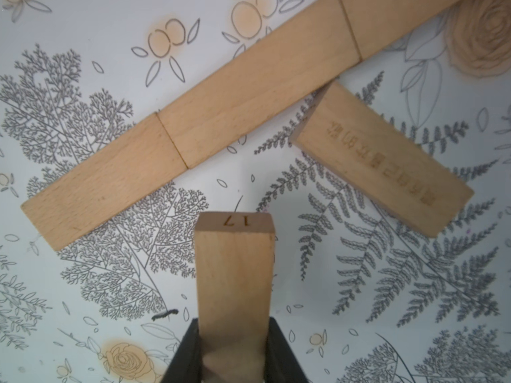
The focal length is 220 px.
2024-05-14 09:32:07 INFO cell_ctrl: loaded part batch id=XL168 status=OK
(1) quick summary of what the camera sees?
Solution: A dark gripper holds a wooden block above a white surface printed with leaves and flowers, with more wooden blocks lying around it.
(2) What's the real length of the slanted block at (381, 156), longest dimension? (Unit: centimetres) Just the number.
Solution: 7.7
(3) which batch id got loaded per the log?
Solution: The loaded batch id is XL168.
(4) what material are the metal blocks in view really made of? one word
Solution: Wood
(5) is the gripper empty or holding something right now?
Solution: holding something
